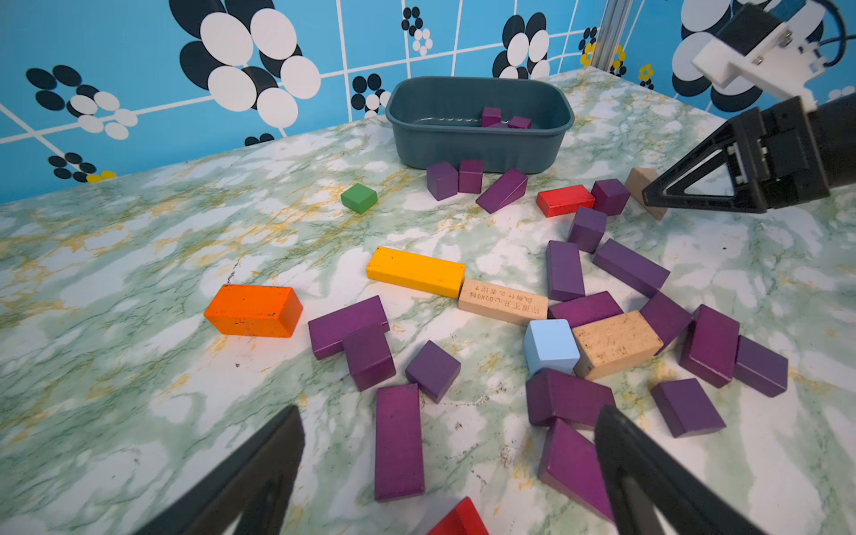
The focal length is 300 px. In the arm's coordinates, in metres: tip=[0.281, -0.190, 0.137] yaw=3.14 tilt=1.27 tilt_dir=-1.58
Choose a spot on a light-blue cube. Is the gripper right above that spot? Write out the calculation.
Light-blue cube: pixel (551, 348)
Where the gripper would land: (441, 498)
Error right in the picture ≈ 0.079 m
Error up in the picture ≈ 0.076 m
Picture right, in the arm's axes = (cos(yaw), sin(yaw)) = (cos(3.14), sin(3.14)) = (-1.000, 0.002)
Picture up, in the arm's axes = (-sin(yaw), cos(yaw)) = (-0.002, -1.000)
Move = error right × picture right + error up × picture up = 0.079 × (-1.000, 0.002) + 0.076 × (-0.002, -1.000) = (-0.079, -0.076) m
New position = tip + move = (0.281, -0.190) + (-0.079, -0.076) = (0.202, -0.266) m
Distance to move = √((-0.079)² + (-0.076)²) = 0.110 m
Lined up (within 0.02 m)? 0.110 ≥ 0.02, so no
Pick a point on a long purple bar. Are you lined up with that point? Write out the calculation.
Long purple bar: pixel (343, 322)
Where the gripper would land: (441, 498)
Error right in the picture ≈ -0.080 m
Error up in the picture ≈ 0.105 m
Picture right, in the arm's axes = (cos(yaw), sin(yaw)) = (cos(3.14), sin(3.14)) = (-1.000, 0.002)
Picture up, in the arm's axes = (-sin(yaw), cos(yaw)) = (-0.002, -1.000)
Move = error right × picture right + error up × picture up = -0.080 × (-1.000, 0.002) + 0.105 × (-0.002, -1.000) = (0.080, -0.105) m
New position = tip + move = (0.281, -0.190) + (0.080, -0.105) = (0.361, -0.295) m
Distance to move = √(0.080² + (-0.105)²) = 0.132 m
Lined up (within 0.02 m)? 0.132 ≥ 0.02, so no
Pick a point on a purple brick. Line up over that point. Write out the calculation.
Purple brick: pixel (685, 405)
Where the gripper would land: (441, 498)
Error right in the picture ≈ 0.166 m
Error up in the picture ≈ 0.044 m
Picture right, in the arm's axes = (cos(yaw), sin(yaw)) = (cos(3.14), sin(3.14)) = (-1.000, 0.002)
Picture up, in the arm's axes = (-sin(yaw), cos(yaw)) = (-0.002, -1.000)
Move = error right × picture right + error up × picture up = 0.166 × (-1.000, 0.002) + 0.044 × (-0.002, -1.000) = (-0.166, -0.044) m
New position = tip + move = (0.281, -0.190) + (-0.166, -0.044) = (0.115, -0.234) m
Distance to move = √((-0.166)² + (-0.044)²) = 0.172 m
Lined up already (within 0.02 m)? 0.172 ≥ 0.02, so no
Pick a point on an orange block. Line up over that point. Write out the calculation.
Orange block: pixel (248, 310)
Where the gripper would land: (441, 498)
Error right in the picture ≈ -0.150 m
Error up in the picture ≈ 0.104 m
Picture right, in the arm's axes = (cos(yaw), sin(yaw)) = (cos(3.14), sin(3.14)) = (-1.000, 0.002)
Picture up, in the arm's axes = (-sin(yaw), cos(yaw)) = (-0.002, -1.000)
Move = error right × picture right + error up × picture up = -0.150 × (-1.000, 0.002) + 0.104 × (-0.002, -1.000) = (0.150, -0.104) m
New position = tip + move = (0.281, -0.190) + (0.150, -0.104) = (0.431, -0.294) m
Distance to move = √(0.150² + (-0.104)²) = 0.183 m
Lined up already (within 0.02 m)? 0.183 ≥ 0.02, so no
